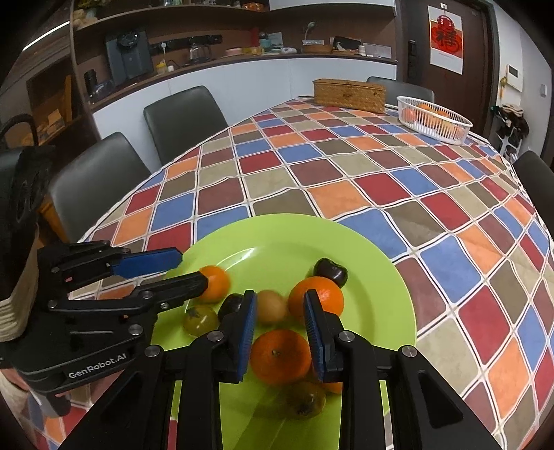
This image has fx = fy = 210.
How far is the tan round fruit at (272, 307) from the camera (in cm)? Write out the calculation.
Actual span ~ 2.6 cm
Endpoints: (272, 290), (272, 324)
Apparent span = 324 - 290 = 34 px
Depth = focal length * actual span / apparent span = 210 * 2.6 / 34 = 16.1 cm
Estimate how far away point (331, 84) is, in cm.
57.7
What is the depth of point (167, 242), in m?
0.244
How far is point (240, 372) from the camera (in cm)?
6.6
